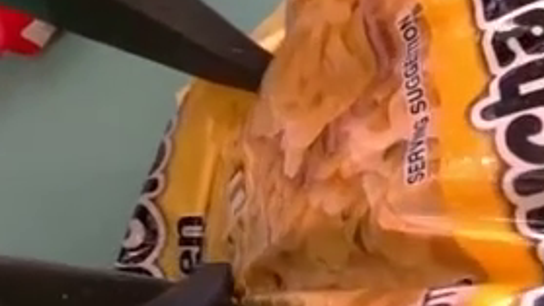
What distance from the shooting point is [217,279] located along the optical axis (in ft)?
0.32

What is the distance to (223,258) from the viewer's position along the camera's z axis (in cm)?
12.6

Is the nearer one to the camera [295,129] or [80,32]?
[295,129]

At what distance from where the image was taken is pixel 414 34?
9.3 centimetres

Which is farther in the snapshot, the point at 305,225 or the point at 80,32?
the point at 80,32

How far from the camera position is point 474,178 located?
0.242 feet

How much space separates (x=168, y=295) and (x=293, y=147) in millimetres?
34

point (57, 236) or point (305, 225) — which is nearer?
point (305, 225)

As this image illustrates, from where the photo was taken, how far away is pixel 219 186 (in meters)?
0.14

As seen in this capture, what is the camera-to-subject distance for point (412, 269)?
0.08 metres

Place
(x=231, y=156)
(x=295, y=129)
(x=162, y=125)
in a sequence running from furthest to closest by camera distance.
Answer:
1. (x=162, y=125)
2. (x=231, y=156)
3. (x=295, y=129)

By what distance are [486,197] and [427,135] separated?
1.3 centimetres

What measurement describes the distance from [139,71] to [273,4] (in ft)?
0.15

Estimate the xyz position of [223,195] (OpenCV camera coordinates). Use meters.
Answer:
(-0.010, 0.009, 0.136)

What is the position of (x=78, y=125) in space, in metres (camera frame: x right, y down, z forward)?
(-0.058, -0.008, 0.199)

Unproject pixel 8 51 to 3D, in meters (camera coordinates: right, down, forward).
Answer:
(-0.091, -0.035, 0.230)

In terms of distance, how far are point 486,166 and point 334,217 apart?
0.02 metres

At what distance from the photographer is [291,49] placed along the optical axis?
0.405 ft

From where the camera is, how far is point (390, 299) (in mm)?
75

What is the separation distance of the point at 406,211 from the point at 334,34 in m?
0.04

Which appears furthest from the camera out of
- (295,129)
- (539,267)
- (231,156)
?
(231,156)

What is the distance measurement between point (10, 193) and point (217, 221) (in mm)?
95

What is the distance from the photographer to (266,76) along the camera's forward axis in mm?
133
